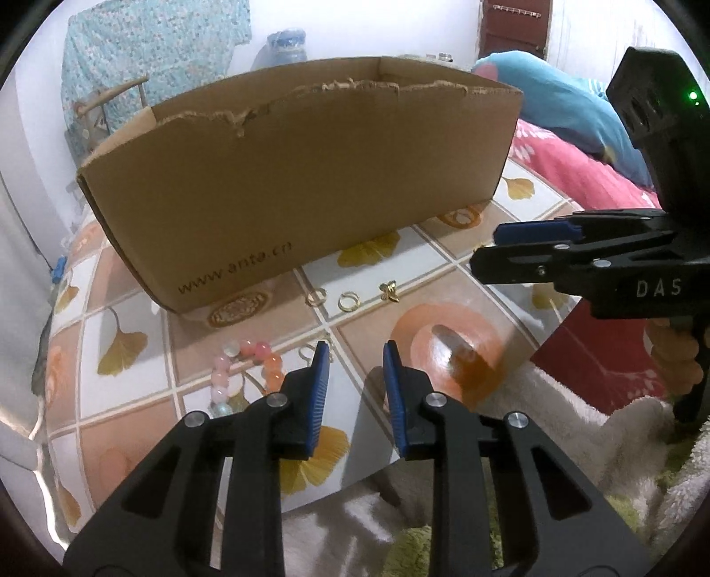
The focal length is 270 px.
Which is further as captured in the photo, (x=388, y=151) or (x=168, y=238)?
(x=388, y=151)

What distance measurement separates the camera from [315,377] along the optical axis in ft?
0.300

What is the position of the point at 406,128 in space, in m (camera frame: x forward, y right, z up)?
(0.134, 0.028, 0.087)

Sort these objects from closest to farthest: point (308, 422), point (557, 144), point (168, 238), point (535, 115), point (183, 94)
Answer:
point (308, 422) < point (168, 238) < point (183, 94) < point (557, 144) < point (535, 115)

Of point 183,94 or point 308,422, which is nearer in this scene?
point 308,422

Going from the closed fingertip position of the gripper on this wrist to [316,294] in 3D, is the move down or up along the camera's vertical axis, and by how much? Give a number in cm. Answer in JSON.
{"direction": "up", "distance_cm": 2.7}

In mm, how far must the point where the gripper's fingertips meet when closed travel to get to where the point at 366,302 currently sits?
37

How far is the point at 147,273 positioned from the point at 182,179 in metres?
0.059

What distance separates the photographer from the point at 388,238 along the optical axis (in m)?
0.194

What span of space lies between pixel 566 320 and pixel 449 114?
0.157 metres

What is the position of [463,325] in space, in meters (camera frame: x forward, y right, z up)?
(0.146, 0.061, -0.024)

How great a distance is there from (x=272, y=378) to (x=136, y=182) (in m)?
0.114

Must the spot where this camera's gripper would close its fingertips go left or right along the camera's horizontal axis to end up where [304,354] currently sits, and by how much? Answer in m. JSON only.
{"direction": "left", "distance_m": 0.027}

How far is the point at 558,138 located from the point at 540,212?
0.253 metres

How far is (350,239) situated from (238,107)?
0.730ft

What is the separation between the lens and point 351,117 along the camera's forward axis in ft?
0.377

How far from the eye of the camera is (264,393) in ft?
0.400

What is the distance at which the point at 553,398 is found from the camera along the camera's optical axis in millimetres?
115

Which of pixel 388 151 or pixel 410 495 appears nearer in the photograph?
pixel 410 495

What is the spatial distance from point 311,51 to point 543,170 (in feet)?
6.018

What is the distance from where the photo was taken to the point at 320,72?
0.255 m

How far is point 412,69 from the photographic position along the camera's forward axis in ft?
0.779

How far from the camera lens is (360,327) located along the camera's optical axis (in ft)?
0.482

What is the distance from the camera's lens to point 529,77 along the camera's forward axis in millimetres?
332

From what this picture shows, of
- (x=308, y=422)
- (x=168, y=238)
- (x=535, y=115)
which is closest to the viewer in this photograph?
(x=308, y=422)

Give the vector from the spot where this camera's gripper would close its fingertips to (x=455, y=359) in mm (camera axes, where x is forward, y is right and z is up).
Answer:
(2, 52, -6)

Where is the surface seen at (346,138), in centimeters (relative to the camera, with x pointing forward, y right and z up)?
(12.3, -0.5, 7.2)
